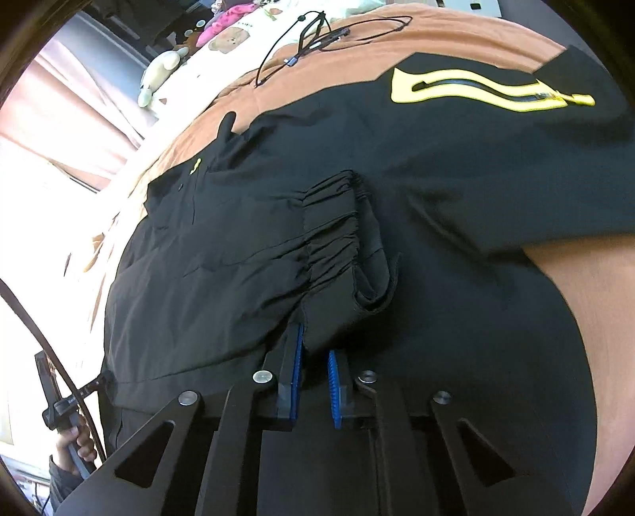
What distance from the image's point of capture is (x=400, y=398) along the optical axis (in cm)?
6.1

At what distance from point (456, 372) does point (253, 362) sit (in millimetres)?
112

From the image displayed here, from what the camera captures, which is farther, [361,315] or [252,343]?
[252,343]

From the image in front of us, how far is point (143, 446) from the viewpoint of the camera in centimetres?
4.2

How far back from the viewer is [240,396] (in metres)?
0.065

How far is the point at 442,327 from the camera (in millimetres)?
102

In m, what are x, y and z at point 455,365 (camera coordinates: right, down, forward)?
(0.063, 0.042, 0.091)

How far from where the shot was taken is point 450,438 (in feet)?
0.142

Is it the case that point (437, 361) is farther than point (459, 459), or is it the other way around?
point (437, 361)

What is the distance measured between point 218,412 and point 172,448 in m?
0.021

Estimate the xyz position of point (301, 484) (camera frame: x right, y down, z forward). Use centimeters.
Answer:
(-0.5, 10.9, 9.2)

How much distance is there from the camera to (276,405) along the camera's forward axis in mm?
66

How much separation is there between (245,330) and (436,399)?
11.7 centimetres

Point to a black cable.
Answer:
(317, 35)

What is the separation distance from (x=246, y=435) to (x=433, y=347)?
87 mm

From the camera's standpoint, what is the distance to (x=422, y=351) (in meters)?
0.101

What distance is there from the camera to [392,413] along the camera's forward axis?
0.182ft

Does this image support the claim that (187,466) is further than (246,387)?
No
